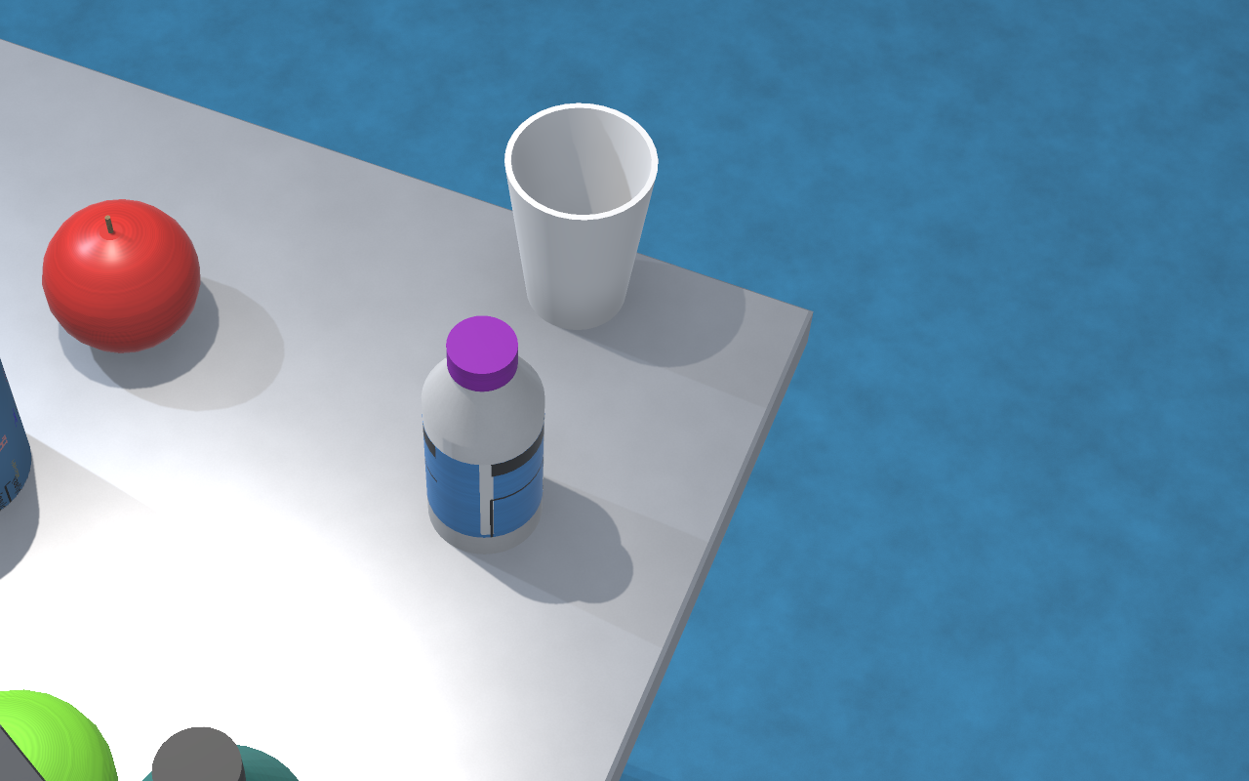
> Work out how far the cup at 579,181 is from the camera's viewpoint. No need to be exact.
1.0 meters.
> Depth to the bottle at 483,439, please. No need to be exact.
0.9 meters.
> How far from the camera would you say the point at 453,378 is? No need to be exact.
0.9 meters.
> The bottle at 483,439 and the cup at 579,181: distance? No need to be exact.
0.2 meters.
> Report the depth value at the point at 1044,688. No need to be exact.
1.9 meters.
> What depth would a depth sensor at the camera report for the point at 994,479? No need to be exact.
2.1 meters.
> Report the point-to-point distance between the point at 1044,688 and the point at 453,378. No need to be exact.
1.2 meters.
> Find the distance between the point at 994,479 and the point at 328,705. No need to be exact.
1.2 meters.
